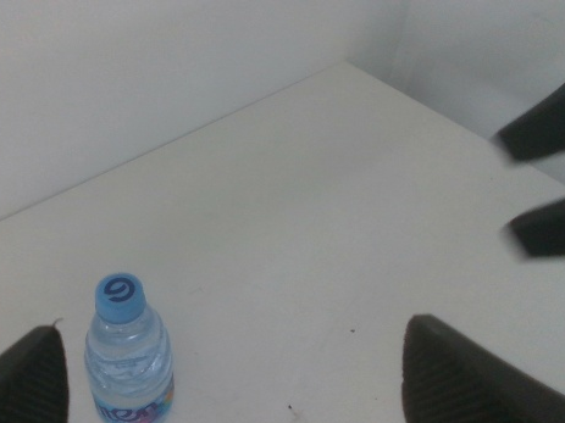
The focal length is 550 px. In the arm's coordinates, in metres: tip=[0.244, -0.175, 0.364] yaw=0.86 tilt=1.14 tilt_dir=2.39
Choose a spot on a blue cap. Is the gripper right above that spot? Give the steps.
Blue cap: at (120, 288)
Spot straight below the gripper: below the image
Offset right in the image ≈ -0.053 m
Offset up in the image ≈ 0.157 m
Image right, in the arm's axes = (cos(yaw), sin(yaw)) = (cos(0.86), sin(0.86)) = (0.652, 0.758)
Image up, in the arm's axes = (-sin(yaw), cos(yaw)) = (-0.758, 0.652)
Move = offset right * image right + offset up * image up = -0.053 * (0.652, 0.758) + 0.157 * (-0.758, 0.652) = (-0.154, 0.062) m
Goal = tip + move = (0.244, -0.175) + (-0.154, 0.062) = (0.090, -0.113) m
Length of the move = sqrt((-0.154)^2 + 0.062^2) = 0.166 m
Lined up (within 0.02 m)? 0.166 >= 0.02, so no
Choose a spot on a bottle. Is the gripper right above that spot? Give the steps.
Bottle: at (127, 340)
Spot straight below the gripper: below the image
Offset right in the image ≈ -0.050 m
Offset up in the image ≈ 0.142 m
Image right, in the arm's axes = (cos(yaw), sin(yaw)) = (cos(0.86), sin(0.86)) = (0.652, 0.758)
Image up, in the arm's axes = (-sin(yaw), cos(yaw)) = (-0.758, 0.652)
Move = offset right * image right + offset up * image up = -0.050 * (0.652, 0.758) + 0.142 * (-0.758, 0.652) = (-0.140, 0.055) m
Goal = tip + move = (0.244, -0.175) + (-0.140, 0.055) = (0.104, -0.120) m
Length of the move = sqrt((-0.140)^2 + 0.055^2) = 0.150 m
Lined up (within 0.02 m)? 0.150 >= 0.02, so no
